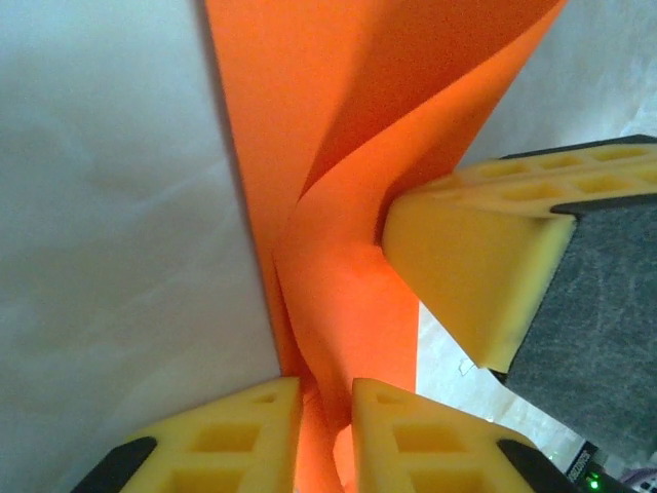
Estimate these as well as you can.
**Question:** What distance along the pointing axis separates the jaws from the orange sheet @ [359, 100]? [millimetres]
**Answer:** 17

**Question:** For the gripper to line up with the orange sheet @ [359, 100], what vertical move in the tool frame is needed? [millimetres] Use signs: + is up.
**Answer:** +63

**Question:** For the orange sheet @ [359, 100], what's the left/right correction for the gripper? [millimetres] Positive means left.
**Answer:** -7

